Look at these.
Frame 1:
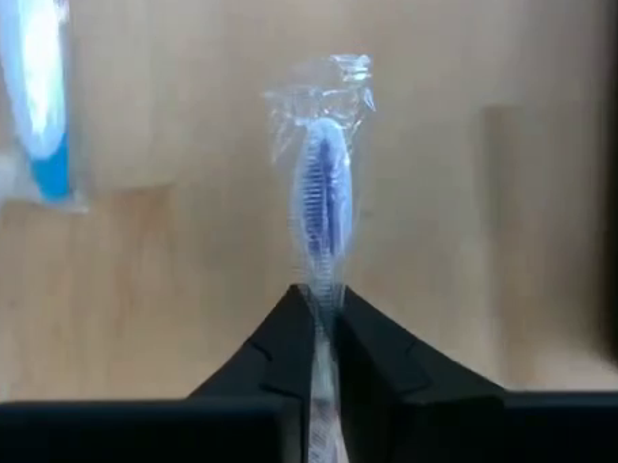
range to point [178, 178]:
12.0 cm
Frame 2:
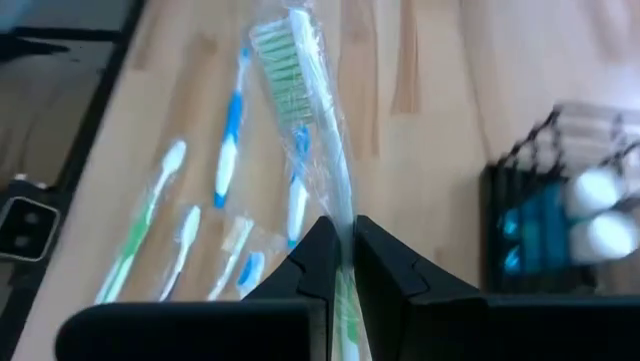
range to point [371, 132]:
31.3 cm
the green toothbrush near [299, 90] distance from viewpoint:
12.5 cm
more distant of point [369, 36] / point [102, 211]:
point [369, 36]
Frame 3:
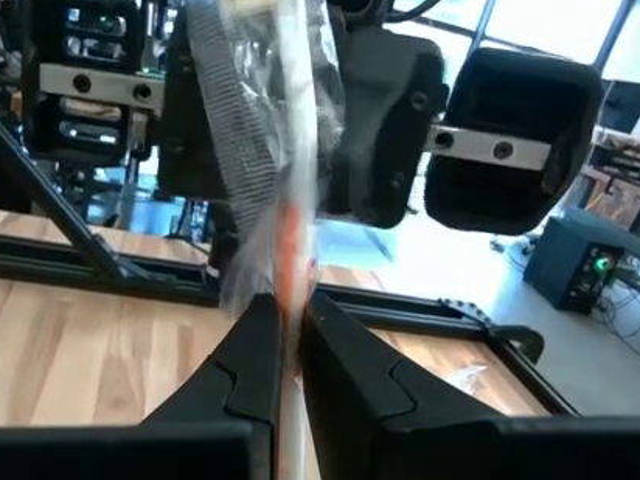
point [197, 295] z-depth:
58.8 cm
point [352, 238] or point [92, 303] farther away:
point [352, 238]
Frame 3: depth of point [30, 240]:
57.1 cm
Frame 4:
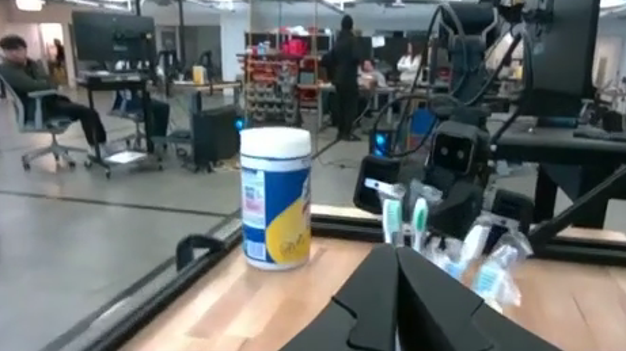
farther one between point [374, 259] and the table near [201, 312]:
the table near [201, 312]
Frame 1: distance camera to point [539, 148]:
13.4 cm
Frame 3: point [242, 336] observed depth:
8.2 cm
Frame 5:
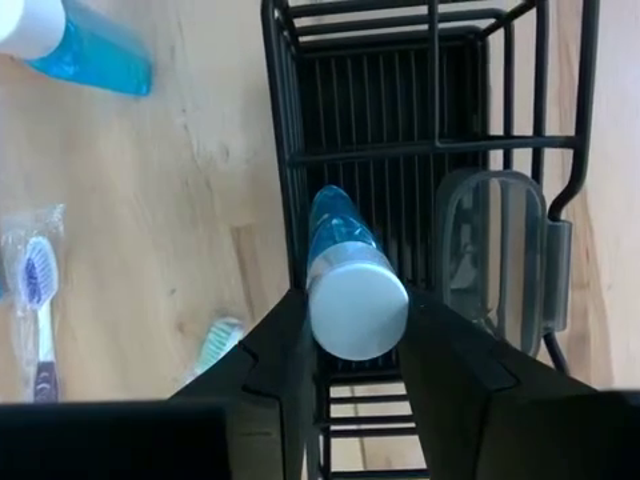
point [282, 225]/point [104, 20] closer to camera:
point [104, 20]
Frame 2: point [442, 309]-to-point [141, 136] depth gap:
26.3 cm
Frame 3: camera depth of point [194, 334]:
53.9 cm
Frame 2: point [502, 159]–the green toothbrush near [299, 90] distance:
24.1 cm
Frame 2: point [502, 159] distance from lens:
29.2 cm
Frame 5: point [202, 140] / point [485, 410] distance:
16.4 cm
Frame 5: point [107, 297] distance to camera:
20.7 cm
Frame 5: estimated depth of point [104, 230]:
19.9 cm
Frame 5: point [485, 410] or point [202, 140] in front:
point [485, 410]
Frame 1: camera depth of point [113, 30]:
11.4 cm
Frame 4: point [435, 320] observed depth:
6.8 cm
